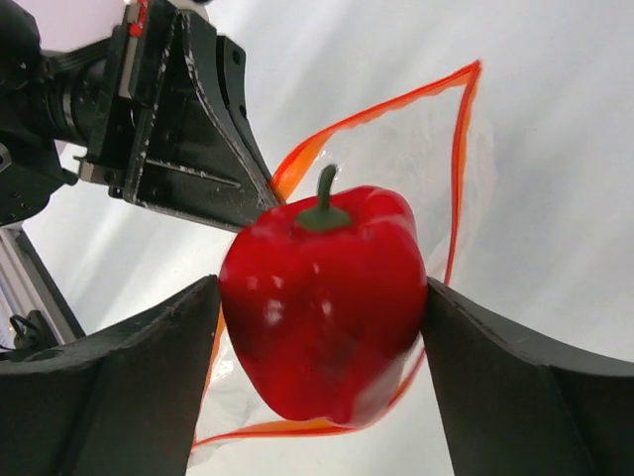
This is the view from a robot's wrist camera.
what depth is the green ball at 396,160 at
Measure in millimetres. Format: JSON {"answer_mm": null}
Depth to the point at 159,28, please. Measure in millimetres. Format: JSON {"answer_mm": 203}
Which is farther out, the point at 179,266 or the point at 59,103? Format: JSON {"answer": "point at 179,266"}
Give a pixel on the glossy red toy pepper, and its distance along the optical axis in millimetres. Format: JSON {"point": [321, 297], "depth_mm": 116}
